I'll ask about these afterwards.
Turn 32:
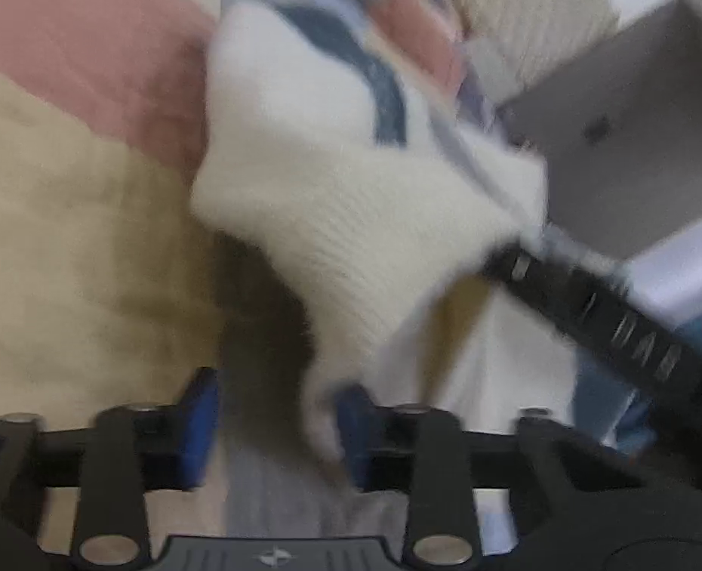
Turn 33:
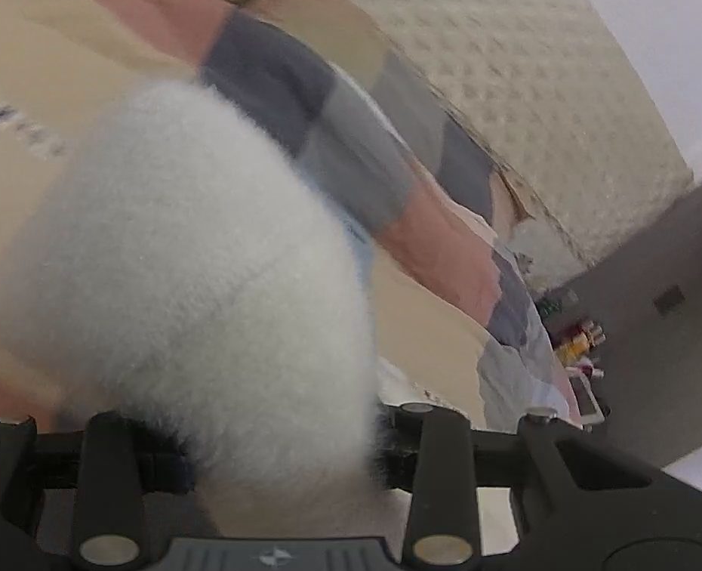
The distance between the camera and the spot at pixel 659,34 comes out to 104.3 cm.
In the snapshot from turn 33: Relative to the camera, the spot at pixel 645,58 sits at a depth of 108.1 cm.
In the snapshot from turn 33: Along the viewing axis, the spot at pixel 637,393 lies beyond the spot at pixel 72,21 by 96.4 cm.
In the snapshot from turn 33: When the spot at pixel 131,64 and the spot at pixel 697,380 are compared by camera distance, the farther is the spot at pixel 697,380.
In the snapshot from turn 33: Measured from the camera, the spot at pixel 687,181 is 121.7 cm away.
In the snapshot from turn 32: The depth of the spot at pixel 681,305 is 183.9 cm.
